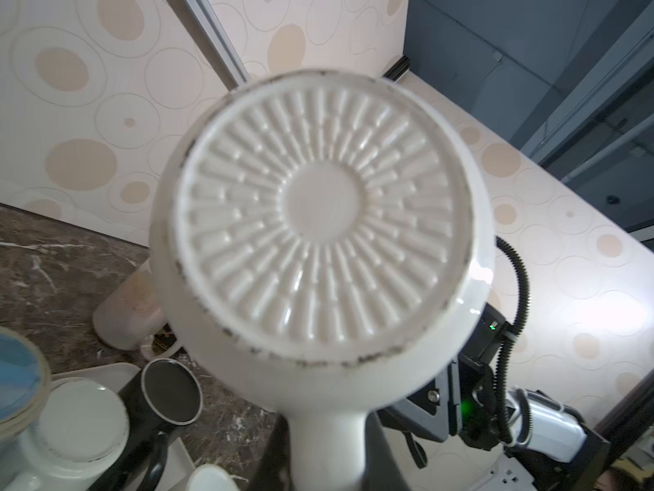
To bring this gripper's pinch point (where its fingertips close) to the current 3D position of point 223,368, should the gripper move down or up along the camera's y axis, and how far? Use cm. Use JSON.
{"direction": "up", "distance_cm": 2.6}

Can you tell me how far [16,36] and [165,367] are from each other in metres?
0.436

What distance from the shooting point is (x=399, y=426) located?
7.17 inches

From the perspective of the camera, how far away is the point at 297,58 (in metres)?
0.642

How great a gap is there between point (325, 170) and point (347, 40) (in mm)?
798

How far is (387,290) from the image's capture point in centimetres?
6.1

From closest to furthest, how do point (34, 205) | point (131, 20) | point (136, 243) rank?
point (131, 20) → point (34, 205) → point (136, 243)

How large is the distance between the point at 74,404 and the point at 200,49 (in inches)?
20.78

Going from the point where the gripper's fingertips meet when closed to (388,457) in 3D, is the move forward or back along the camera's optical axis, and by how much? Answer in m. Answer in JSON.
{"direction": "back", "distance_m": 0.030}

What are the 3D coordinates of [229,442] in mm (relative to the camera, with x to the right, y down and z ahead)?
(-164, 311, 459)

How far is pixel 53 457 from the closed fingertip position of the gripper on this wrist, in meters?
0.236

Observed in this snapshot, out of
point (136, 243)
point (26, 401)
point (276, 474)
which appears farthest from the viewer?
point (136, 243)

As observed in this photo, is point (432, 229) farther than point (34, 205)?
No

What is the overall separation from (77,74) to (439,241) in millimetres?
580

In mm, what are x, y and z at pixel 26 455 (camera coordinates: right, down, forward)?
(-207, 135, 185)

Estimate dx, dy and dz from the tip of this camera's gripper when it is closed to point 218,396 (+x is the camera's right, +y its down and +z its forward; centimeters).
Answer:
(-20.4, 21.6, 42.3)

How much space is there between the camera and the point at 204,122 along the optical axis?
0.067 m

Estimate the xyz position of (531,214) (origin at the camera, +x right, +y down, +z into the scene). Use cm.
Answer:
(55.8, -7.9, 75.6)

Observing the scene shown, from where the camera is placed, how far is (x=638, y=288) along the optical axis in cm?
67.8

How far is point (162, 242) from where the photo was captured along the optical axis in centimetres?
6.2

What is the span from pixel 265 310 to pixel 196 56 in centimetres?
59.5

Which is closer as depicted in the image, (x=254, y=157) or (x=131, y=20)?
(x=254, y=157)

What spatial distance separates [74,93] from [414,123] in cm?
57.5

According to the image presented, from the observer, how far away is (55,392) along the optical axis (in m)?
0.221

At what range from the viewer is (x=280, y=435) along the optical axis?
0.068 meters

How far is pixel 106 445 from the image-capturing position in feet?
0.737

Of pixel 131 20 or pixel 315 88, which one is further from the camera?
pixel 131 20
